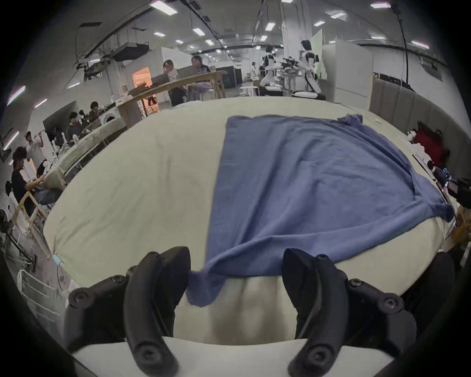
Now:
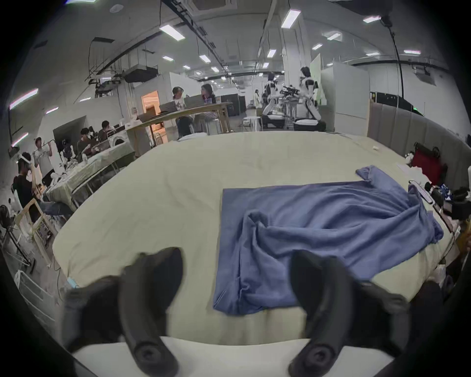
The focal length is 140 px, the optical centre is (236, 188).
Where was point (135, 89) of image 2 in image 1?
[125, 67]
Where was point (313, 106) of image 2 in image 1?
[312, 79]
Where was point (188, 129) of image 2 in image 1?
[181, 101]
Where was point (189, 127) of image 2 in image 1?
[183, 99]
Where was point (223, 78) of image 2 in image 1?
[218, 51]
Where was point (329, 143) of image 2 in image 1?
[330, 109]
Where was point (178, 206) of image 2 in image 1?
[167, 160]
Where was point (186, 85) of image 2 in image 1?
[179, 59]
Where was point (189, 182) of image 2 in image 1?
[179, 139]
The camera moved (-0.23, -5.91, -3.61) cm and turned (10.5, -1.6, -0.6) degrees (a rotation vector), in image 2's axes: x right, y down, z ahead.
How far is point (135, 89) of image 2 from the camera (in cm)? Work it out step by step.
In image 1: (125, 67)
Lens distortion: too large to triangulate
Depth ≈ 485.7 cm
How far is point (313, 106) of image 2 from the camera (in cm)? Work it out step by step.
In image 1: (312, 79)
Lens distortion: too large to triangulate
Depth ≈ 234.4 cm
